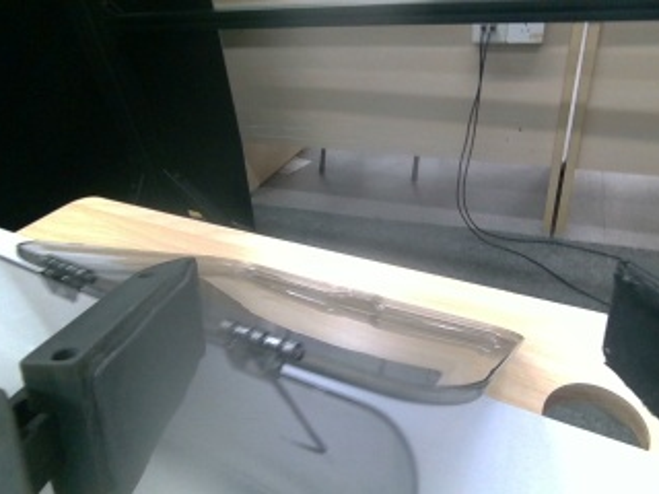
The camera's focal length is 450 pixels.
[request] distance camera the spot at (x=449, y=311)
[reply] Depth: 30.4 centimetres.
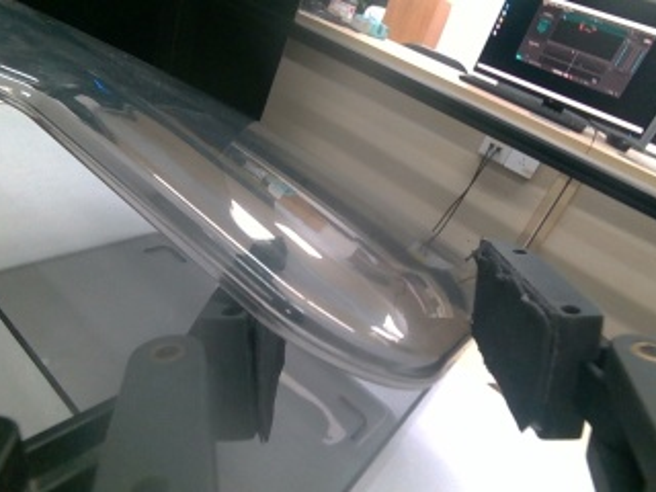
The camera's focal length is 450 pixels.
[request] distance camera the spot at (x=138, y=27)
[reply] Depth: 131.8 centimetres.
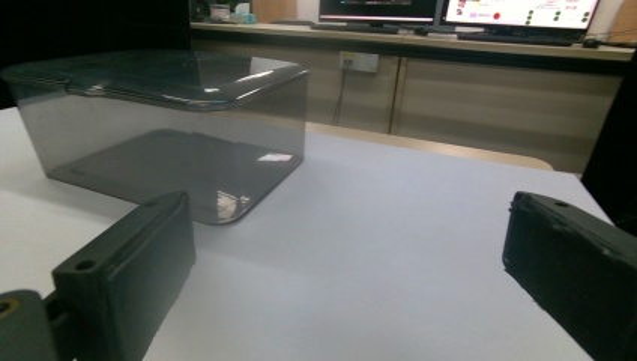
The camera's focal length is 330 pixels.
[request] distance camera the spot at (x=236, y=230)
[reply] Depth: 26.0 centimetres.
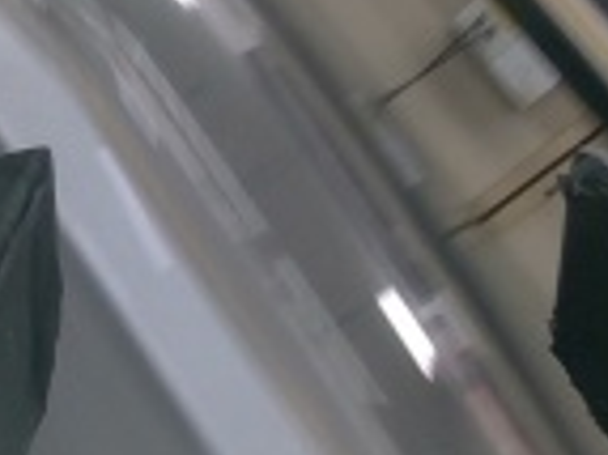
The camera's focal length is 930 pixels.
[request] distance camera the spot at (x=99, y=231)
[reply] Depth: 31.5 centimetres.
